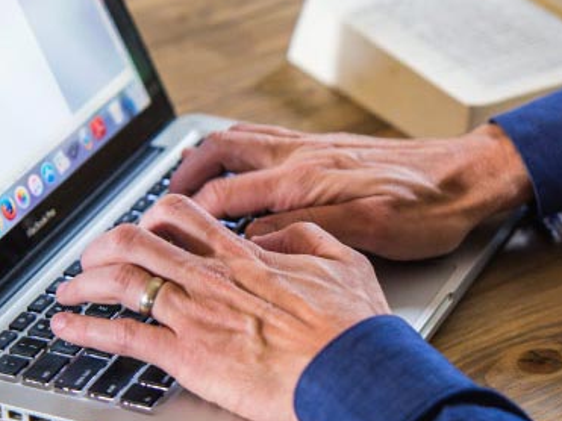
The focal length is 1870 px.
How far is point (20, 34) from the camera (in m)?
1.241
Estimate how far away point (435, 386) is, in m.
1.068
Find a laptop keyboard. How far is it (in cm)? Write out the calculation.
Pixel: (70, 359)
Endpoints: (24, 383), (249, 220)
Apparent size = √((249 - 24)² + (383 - 220)²) = 278 px
Actual size ≈ 17.0 cm
Distance = focal length × actual size / apparent size = 1870 × 17.0 / 278 = 114.4 cm
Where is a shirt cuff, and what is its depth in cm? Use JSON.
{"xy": [374, 391], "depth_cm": 106.7}
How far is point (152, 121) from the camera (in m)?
1.363
